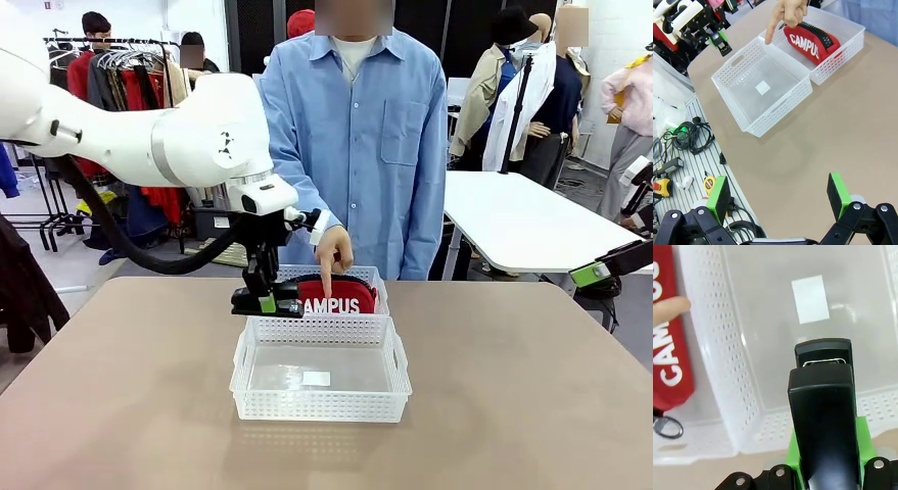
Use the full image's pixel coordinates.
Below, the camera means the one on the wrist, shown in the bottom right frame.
d(the black stapler at x=822, y=431, the surface at x=669, y=268) = 29 cm
the surface at x=669, y=268 or the black stapler at x=822, y=431 in front = the black stapler at x=822, y=431
range offset the surface at x=787, y=304 behind the surface at x=801, y=479 = 18 cm
direct distance the surface at x=801, y=479–the surface at x=679, y=284 = 29 cm
distance camera to the surface at x=872, y=378 = 30 cm
the surface at x=728, y=405 distance from viewpoint = 27 cm
the surface at x=728, y=405 to the surface at x=872, y=378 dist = 17 cm
